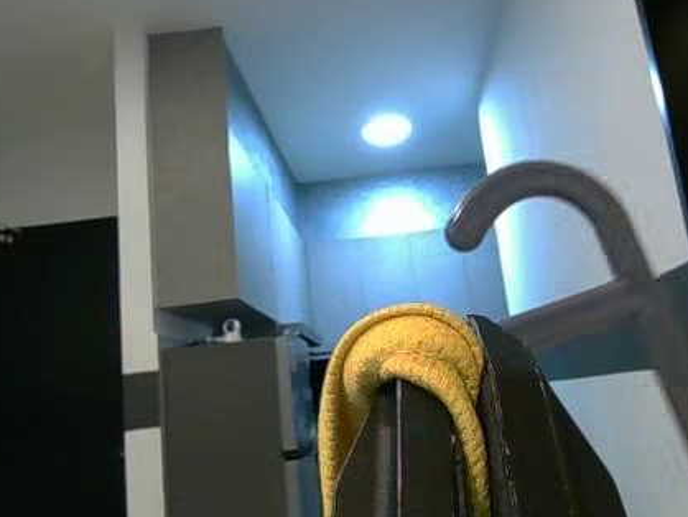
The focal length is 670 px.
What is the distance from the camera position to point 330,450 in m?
0.092

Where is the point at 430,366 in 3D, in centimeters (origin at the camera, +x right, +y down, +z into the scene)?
(1.1, 1.3, 8.3)

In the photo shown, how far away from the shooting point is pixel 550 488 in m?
0.069

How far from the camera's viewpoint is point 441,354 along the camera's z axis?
86 millimetres

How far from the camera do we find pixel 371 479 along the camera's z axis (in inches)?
2.84

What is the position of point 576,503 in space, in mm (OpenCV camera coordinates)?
(25, 26, 69)

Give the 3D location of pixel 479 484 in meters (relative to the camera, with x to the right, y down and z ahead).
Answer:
(0.015, 0.025, 0.074)

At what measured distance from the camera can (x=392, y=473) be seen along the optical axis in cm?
7.2

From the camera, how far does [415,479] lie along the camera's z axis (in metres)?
0.071

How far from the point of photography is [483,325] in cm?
9.5

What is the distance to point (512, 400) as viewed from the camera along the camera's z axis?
0.260ft

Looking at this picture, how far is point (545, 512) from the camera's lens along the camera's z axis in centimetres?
6.7
